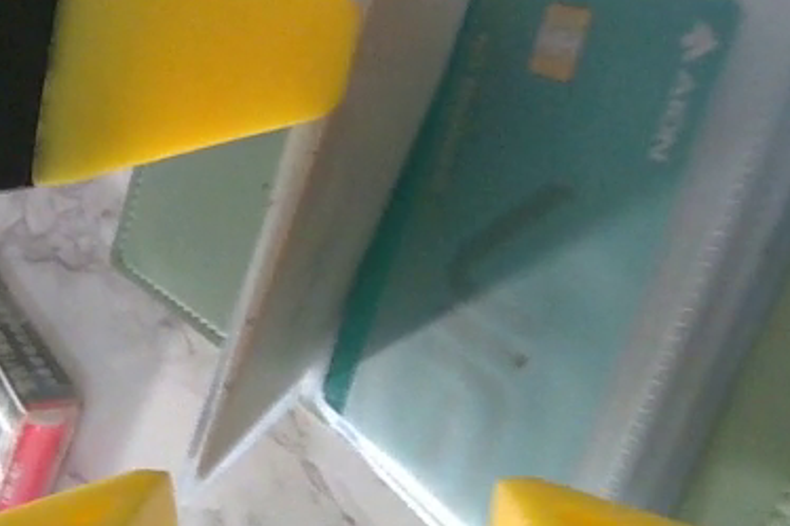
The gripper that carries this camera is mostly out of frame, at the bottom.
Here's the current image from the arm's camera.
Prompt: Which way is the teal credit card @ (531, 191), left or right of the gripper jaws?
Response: Right.

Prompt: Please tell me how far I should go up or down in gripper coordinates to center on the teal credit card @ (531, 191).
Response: Up: 2.1 cm.

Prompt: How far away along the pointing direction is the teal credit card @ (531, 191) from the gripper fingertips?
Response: 4.3 cm.

